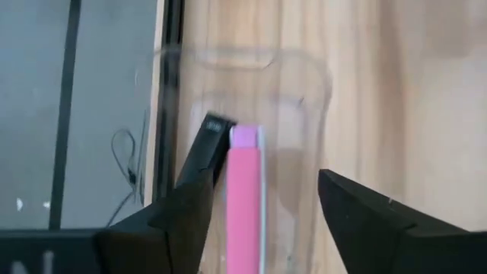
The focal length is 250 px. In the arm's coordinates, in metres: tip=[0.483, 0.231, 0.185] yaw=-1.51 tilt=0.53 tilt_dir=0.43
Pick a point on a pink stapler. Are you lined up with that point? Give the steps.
Pink stapler: pixel (245, 191)
Spot straight below the gripper: (288, 177)
Offset right in the picture ≈ -0.037 m
Offset up in the picture ≈ -0.012 m
Picture right, in the arm's axes = (cos(yaw), sin(yaw)) = (cos(-1.51), sin(-1.51)) = (0.061, -0.998)
Picture up, in the arm's axes = (-sin(yaw), cos(yaw)) = (0.998, 0.061)
Move = offset right · picture right + offset up · picture up = -0.037 · (0.061, -0.998) + (-0.012) · (0.998, 0.061) = (-0.014, 0.036) m
Goal = tip + move = (0.483, 0.231) + (-0.014, 0.036) = (0.469, 0.267) m
Length of the move = √((-0.014)² + 0.036²) = 0.039 m
Lined up (within 0.02 m)? 0.039 ≥ 0.02, so no
